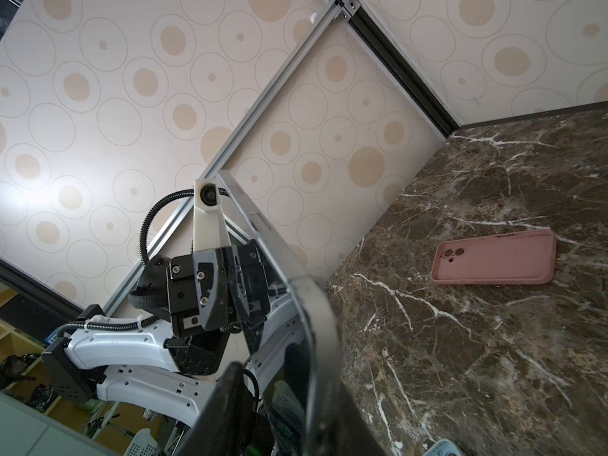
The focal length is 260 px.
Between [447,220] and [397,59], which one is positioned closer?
[447,220]

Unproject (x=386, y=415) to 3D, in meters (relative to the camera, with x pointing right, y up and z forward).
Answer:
(0.113, -0.246, 0.372)

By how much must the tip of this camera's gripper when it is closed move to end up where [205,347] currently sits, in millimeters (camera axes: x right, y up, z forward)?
(-116, -92, 220)

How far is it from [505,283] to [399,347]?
16.9cm

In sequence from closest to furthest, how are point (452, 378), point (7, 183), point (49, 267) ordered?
point (452, 378) → point (7, 183) → point (49, 267)

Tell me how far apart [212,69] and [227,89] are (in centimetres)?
5.3

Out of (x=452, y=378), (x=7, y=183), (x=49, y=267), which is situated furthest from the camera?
(x=49, y=267)

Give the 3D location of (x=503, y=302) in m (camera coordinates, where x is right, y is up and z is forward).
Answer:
(0.251, -0.089, 0.353)

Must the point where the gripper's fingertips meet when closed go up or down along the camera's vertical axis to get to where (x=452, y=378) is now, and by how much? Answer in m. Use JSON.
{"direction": "down", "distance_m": 0.127}

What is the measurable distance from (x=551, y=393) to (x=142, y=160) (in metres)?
0.79

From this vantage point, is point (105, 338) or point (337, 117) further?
point (337, 117)

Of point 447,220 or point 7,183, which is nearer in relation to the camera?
point 447,220

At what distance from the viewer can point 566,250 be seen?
33.7 cm

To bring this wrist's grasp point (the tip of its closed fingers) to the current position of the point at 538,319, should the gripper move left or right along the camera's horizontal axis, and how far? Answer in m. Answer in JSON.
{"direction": "right", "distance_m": 0.272}

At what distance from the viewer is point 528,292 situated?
0.34 metres

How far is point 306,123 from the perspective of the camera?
67.3 centimetres

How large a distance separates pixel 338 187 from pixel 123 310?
0.68 metres

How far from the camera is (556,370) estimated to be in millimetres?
278

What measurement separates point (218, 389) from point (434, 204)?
588mm

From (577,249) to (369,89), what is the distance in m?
0.53

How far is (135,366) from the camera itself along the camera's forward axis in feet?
1.35

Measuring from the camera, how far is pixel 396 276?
0.53 meters

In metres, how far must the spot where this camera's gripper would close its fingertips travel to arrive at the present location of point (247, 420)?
0.45

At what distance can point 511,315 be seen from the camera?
1.104ft

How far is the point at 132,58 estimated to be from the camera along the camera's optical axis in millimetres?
555

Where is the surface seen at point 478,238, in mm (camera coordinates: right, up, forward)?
(273, -15, 434)

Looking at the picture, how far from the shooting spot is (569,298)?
12.03 inches
